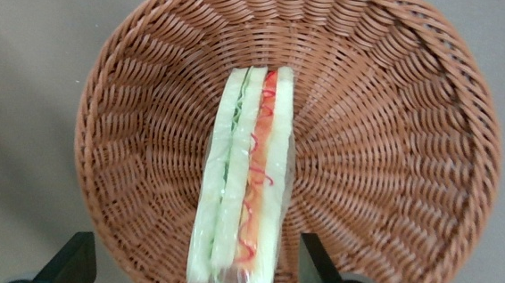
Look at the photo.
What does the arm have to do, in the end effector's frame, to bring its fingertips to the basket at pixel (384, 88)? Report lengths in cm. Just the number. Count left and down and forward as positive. (-13, -6, 11)
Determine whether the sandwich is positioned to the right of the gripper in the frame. Yes.
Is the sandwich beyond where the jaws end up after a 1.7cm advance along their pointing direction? Yes.
